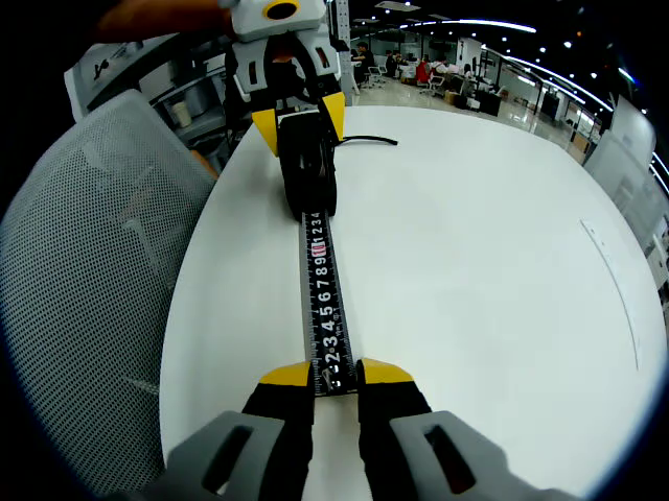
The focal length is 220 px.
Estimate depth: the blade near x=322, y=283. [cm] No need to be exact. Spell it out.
fifteen centimetres
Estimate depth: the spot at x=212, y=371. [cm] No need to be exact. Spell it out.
twelve centimetres
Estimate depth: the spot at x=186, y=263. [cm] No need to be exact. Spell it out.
eighteen centimetres
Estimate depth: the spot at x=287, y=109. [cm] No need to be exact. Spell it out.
eighty-two centimetres
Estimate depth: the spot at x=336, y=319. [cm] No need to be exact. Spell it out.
thirteen centimetres
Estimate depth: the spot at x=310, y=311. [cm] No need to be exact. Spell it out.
fourteen centimetres
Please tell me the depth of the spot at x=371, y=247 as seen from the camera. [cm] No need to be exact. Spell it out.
eighteen centimetres
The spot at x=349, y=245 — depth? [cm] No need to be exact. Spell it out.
eighteen centimetres
